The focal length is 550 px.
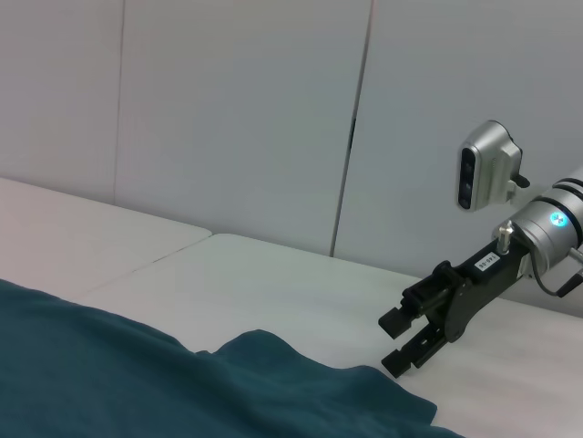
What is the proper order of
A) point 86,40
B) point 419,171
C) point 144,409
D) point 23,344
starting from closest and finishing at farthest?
point 144,409
point 23,344
point 419,171
point 86,40

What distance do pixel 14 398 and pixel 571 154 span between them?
0.658 metres

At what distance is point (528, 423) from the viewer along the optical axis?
1.495 ft

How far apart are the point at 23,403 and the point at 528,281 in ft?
2.049

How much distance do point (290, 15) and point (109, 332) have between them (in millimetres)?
501

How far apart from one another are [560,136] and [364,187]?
253 mm

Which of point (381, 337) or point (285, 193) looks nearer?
point (381, 337)

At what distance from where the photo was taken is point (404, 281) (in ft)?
2.479

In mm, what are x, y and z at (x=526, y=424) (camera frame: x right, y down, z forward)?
(195, 164, 454)

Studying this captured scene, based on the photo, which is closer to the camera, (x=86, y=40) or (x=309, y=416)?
(x=309, y=416)

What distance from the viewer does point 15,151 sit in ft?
3.198

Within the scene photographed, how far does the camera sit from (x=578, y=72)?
0.675m

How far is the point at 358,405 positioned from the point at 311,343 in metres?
0.116

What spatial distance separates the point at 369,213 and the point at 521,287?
22.3 cm

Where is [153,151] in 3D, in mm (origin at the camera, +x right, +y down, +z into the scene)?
(-210, -114, 886)

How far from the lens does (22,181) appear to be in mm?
981

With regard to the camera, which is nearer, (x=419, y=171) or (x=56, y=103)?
(x=419, y=171)

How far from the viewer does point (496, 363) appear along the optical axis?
1.815 ft

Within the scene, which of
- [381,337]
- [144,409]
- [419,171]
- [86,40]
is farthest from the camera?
[86,40]

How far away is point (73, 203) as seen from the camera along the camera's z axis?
0.900 meters

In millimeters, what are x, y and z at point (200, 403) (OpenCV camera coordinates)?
(-62, 133, 410)

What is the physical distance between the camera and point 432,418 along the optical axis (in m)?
0.435

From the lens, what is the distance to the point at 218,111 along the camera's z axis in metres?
0.836
